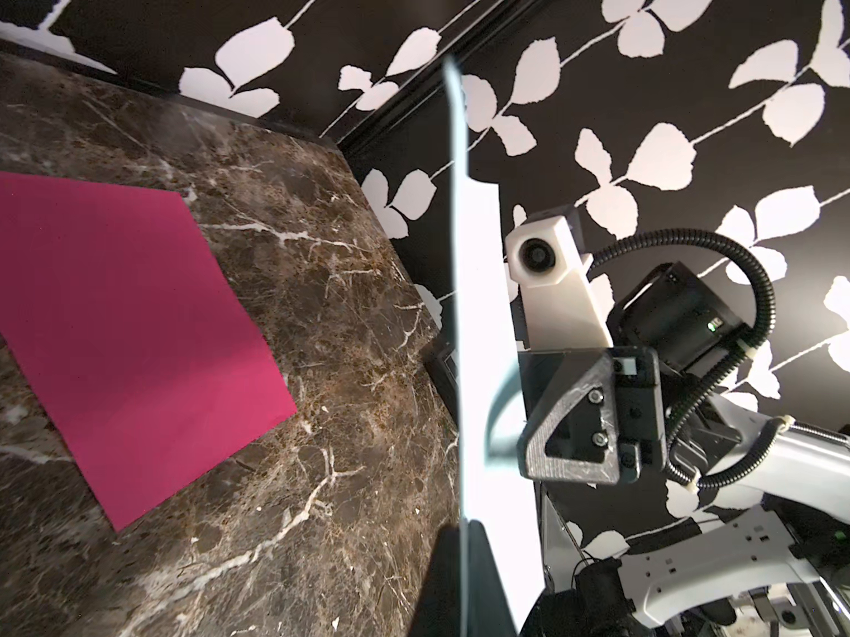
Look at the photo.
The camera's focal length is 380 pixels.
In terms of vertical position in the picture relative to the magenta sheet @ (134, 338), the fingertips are further down.
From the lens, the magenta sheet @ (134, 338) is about 25.1 cm away.
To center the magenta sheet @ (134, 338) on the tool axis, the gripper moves 21.3 cm to the left and 3.3 cm down.
